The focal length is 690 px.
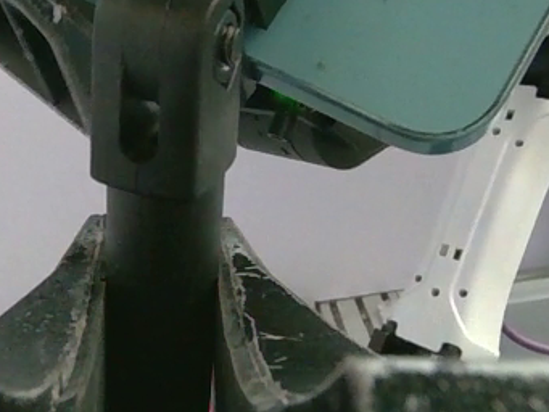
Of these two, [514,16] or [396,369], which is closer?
[396,369]

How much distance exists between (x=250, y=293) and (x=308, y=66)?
1.62 inches

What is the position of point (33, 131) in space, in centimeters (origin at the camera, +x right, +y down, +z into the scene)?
(-26.5, -8.1, 72.8)

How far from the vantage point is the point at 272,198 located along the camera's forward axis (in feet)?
2.586

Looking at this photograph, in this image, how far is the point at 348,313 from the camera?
81.5 cm

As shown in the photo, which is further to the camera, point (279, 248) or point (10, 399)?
point (279, 248)

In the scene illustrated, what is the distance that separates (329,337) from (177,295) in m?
0.027

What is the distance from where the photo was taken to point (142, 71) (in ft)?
0.300

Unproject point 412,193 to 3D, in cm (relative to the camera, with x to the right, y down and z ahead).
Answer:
(15.1, -1.5, 80.6)

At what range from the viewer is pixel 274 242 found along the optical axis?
809mm

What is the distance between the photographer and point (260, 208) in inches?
31.11

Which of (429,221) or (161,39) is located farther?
(429,221)

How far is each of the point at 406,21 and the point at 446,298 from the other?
1.266ft

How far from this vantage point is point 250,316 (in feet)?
0.300

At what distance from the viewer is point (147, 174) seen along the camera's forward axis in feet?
0.313

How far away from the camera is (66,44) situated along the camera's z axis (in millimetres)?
146

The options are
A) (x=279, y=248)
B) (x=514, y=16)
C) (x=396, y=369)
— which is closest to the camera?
(x=396, y=369)

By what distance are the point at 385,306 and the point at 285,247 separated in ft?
0.430

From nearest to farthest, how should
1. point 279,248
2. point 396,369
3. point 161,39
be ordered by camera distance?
point 396,369 < point 161,39 < point 279,248

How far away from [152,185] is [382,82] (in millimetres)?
44

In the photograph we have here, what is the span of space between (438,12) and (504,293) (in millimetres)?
402

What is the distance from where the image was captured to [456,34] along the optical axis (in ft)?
0.379

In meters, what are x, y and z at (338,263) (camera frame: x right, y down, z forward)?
(0.071, 0.065, 0.829)
